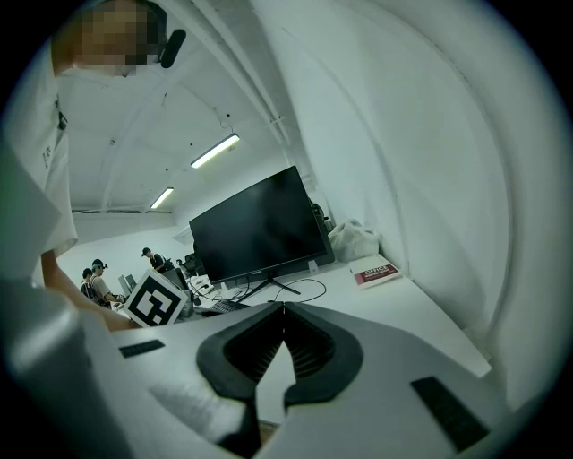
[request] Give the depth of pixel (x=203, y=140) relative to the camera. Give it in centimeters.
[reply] About 216.2 centimeters.
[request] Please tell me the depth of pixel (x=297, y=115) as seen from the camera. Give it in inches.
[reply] About 63.7 inches.
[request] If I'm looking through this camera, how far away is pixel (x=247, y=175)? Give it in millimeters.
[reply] About 2929 millimeters.
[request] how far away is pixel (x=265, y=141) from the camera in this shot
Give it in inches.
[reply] About 107.0 inches.
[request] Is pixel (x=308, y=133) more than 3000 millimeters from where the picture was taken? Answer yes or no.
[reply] No.
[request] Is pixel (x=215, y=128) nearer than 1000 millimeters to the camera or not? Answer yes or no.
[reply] No.
